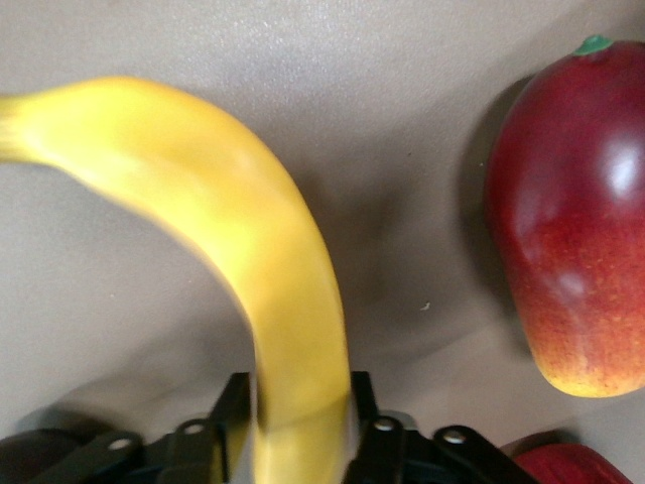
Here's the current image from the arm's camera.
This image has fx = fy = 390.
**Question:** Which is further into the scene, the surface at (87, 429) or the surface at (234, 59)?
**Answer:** The surface at (87, 429) lies farther out.

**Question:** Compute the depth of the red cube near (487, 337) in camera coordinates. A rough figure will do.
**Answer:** I can't tell, because I don't see any red cube.

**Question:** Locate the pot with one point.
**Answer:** This photo doesn't show any pot.

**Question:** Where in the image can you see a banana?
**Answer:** (252, 262)

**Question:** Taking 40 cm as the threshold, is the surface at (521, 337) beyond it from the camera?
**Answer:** No

